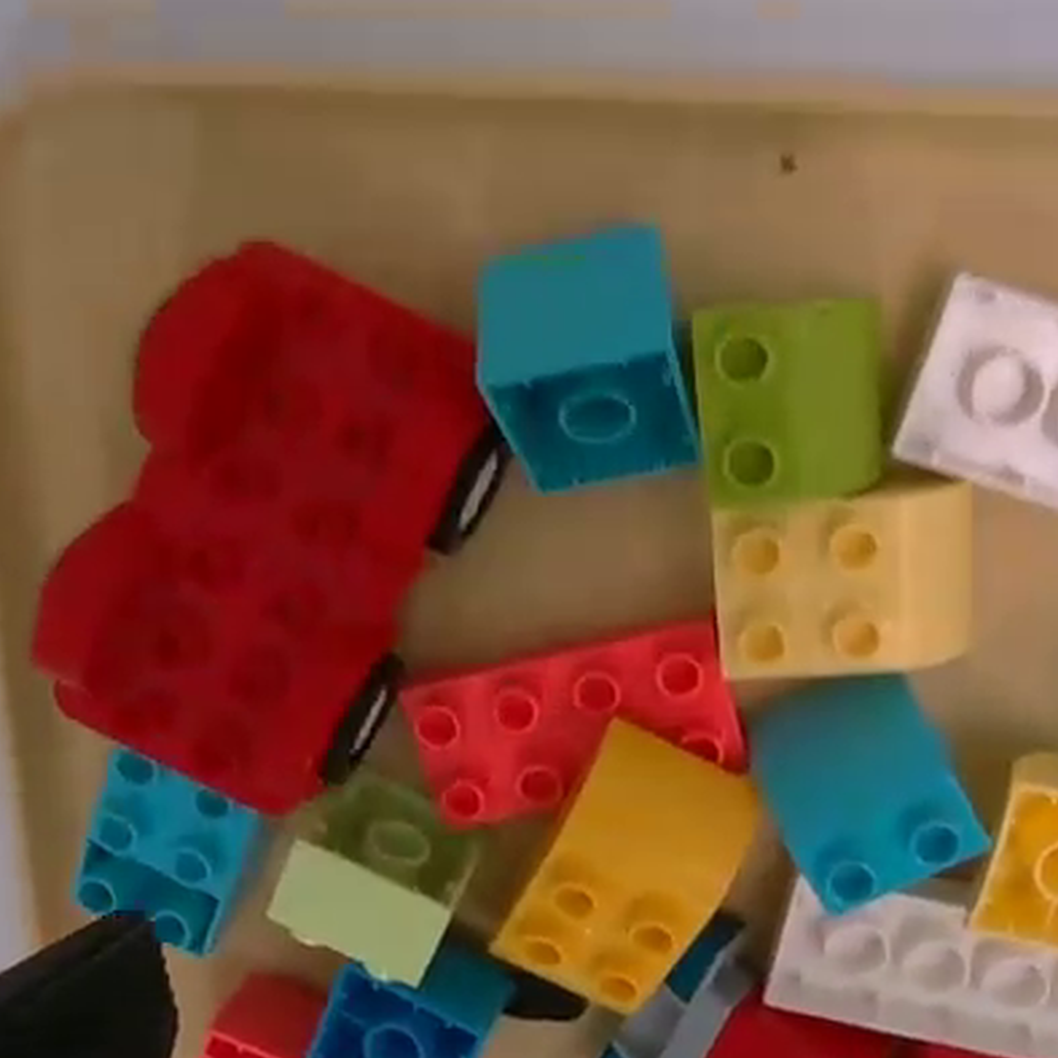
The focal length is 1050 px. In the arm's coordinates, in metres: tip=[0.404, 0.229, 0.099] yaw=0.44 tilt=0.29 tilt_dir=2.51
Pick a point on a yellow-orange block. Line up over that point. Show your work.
Yellow-orange block: pixel (632, 857)
Where the gripper would land: (732, 672)
Offset right in the picture: about -0.017 m
Offset up in the picture: about -0.034 m
Picture right, in the arm's axes = (cos(yaw), sin(yaw)) = (cos(0.44), sin(0.44)) = (0.905, 0.426)
Picture up, in the arm's axes = (-sin(yaw), cos(yaw)) = (-0.426, 0.905)
Move = offset right * picture right + offset up * picture up = -0.017 * (0.905, 0.426) + (-0.034) * (-0.426, 0.905) = (-0.001, -0.038) m
New position = tip + move = (0.404, 0.229) + (-0.001, -0.038) = (0.403, 0.191) m
Length of the move = sqrt((-0.001)^2 + (-0.038)^2) = 0.038 m
Lined up to begin with (within 0.02 m)? 0.038 >= 0.02, so no
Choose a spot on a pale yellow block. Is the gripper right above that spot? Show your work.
Pale yellow block: pixel (844, 581)
Where the gripper would land: (732, 672)
Offset right in the picture: about 0.019 m
Offset up in the picture: about 0.017 m
Picture right, in the arm's axes = (cos(yaw), sin(yaw)) = (cos(0.44), sin(0.44)) = (0.905, 0.426)
Picture up, in the arm's axes = (-sin(yaw), cos(yaw)) = (-0.426, 0.905)
Move = offset right * picture right + offset up * picture up = 0.019 * (0.905, 0.426) + 0.017 * (-0.426, 0.905) = (0.010, 0.023) m
New position = tip + move = (0.404, 0.229) + (0.010, 0.023) = (0.414, 0.252) m
Length of the move = sqrt(0.010^2 + 0.023^2) = 0.025 m
Lined up (within 0.02 m)? 0.025 >= 0.02, so no
